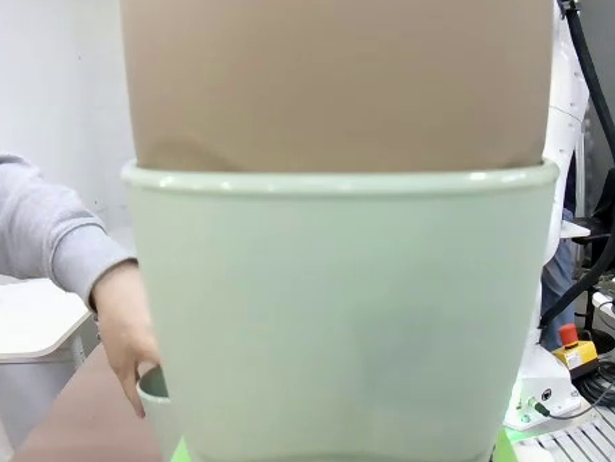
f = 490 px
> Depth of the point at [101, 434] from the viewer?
60.8 cm.
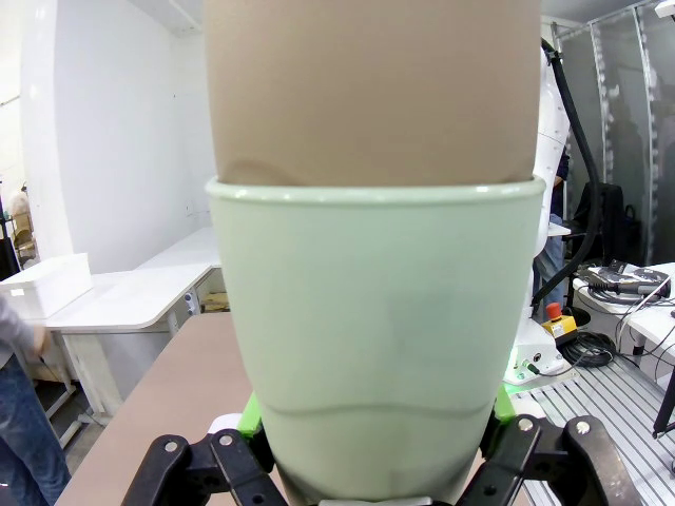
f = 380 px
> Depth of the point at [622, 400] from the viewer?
61.7 cm.
